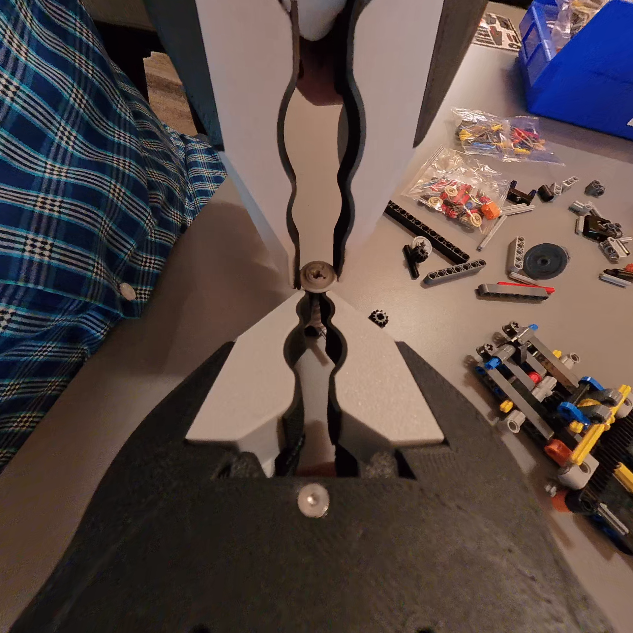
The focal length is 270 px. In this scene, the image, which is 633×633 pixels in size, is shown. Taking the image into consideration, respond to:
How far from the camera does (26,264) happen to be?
0.318 ft

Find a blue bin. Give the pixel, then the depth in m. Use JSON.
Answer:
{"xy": [582, 68], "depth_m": 0.298}

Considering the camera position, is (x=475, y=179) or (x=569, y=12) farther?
(x=569, y=12)

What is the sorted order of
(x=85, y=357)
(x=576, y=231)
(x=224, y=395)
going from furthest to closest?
(x=576, y=231)
(x=85, y=357)
(x=224, y=395)

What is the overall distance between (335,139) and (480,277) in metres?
0.202

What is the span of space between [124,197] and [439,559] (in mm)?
177

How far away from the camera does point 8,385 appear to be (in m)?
0.122

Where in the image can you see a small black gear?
[379,318]

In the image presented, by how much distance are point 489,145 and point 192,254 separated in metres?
0.332

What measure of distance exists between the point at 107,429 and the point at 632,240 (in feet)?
1.502

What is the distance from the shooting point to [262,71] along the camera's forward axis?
0.255 ft

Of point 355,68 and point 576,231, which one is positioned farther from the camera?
point 576,231

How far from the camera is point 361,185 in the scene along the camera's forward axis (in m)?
0.101

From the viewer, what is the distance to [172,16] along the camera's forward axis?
0.228ft

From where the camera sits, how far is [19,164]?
0.103m

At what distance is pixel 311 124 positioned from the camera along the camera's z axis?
0.285 m

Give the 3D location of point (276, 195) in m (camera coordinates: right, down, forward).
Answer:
(-0.015, -0.045, 0.100)

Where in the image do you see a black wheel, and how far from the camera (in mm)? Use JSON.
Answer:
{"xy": [544, 262], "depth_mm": 214}

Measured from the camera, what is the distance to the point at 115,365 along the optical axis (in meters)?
0.156

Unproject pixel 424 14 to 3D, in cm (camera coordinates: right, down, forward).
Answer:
(3.0, -8.4, 7.4)
